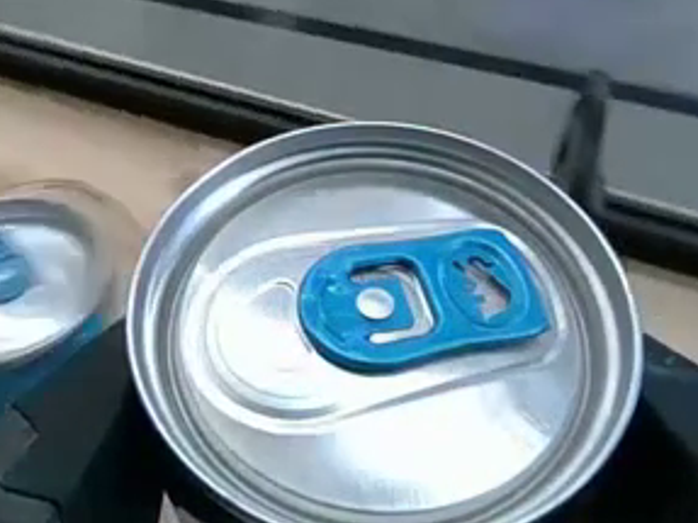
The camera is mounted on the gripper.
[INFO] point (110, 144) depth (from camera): 0.417m
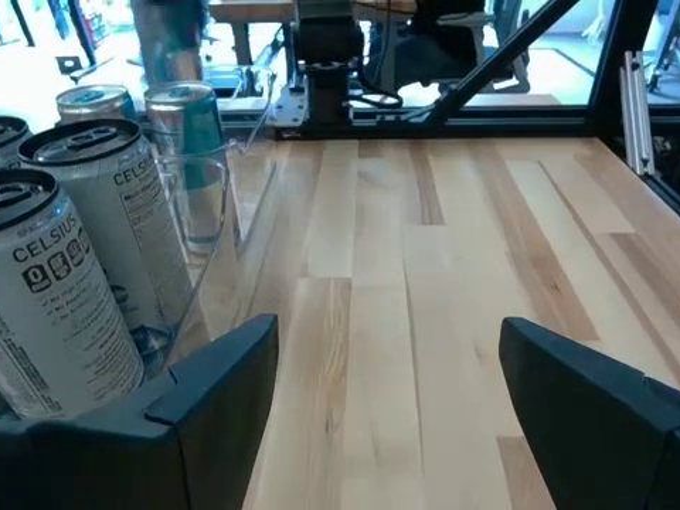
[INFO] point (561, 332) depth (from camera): 0.325m
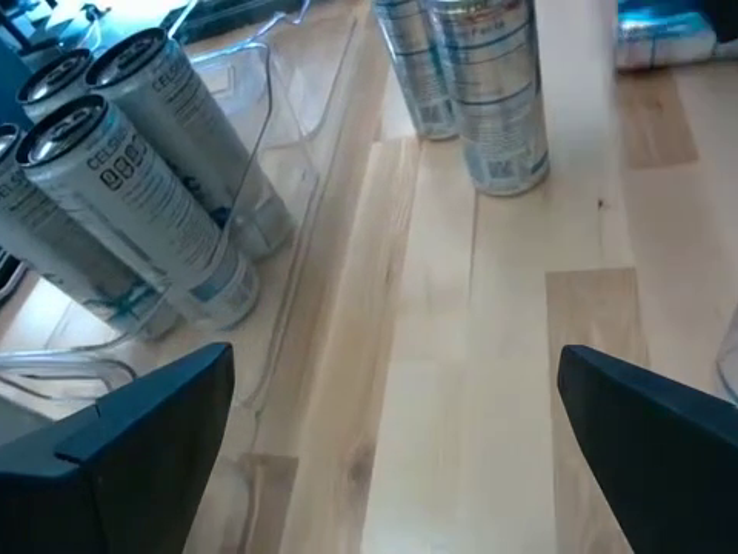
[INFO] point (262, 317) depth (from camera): 0.345m
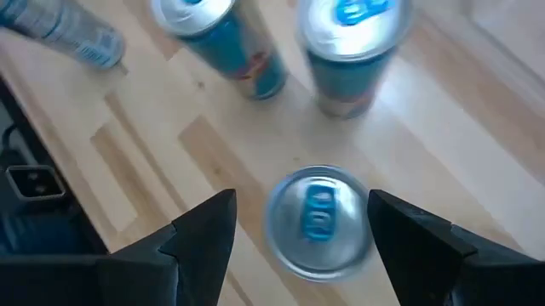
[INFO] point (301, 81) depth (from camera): 0.264m
